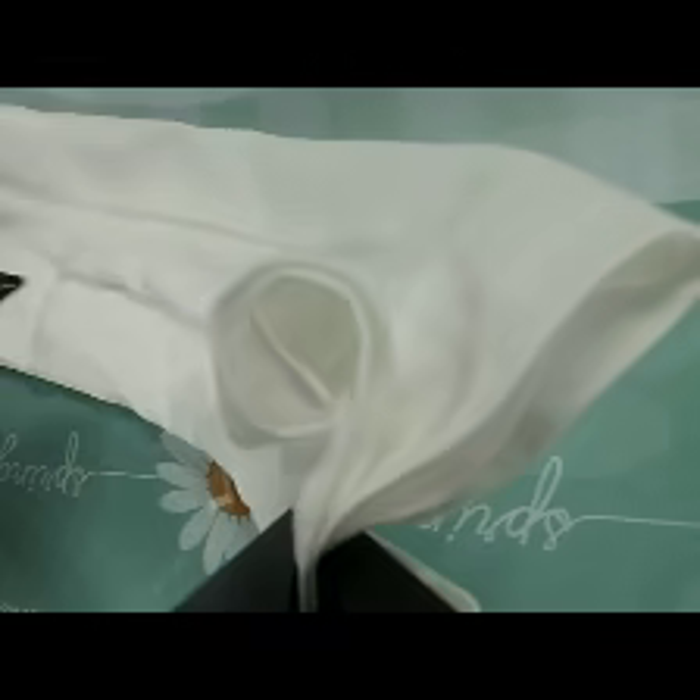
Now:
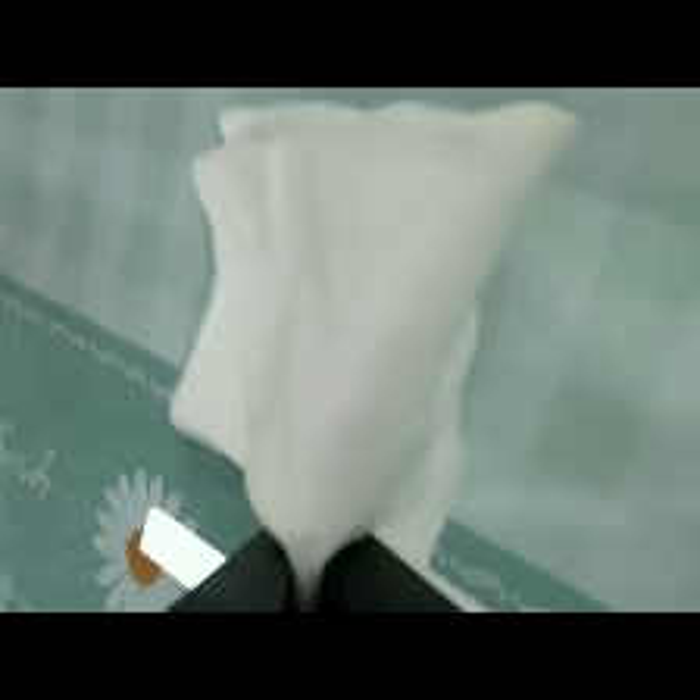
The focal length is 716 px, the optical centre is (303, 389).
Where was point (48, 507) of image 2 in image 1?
out of view
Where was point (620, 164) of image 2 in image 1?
out of view
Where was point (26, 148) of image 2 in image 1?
out of view
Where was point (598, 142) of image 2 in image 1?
out of view
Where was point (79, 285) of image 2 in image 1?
out of view
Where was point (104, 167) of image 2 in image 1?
out of view
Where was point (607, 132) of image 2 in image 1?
out of view
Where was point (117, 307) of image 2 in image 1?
out of view
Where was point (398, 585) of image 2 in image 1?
on the gripper
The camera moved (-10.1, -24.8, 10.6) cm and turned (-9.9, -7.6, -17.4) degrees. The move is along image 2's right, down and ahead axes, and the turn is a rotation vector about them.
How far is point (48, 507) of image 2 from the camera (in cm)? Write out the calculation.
Same point in image 1: out of view, so can't triangulate
Estimated depth ≈ 59.2 cm
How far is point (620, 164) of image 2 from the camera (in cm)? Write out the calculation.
Same point in image 1: out of view, so can't triangulate
Estimated depth ≈ 27.1 cm
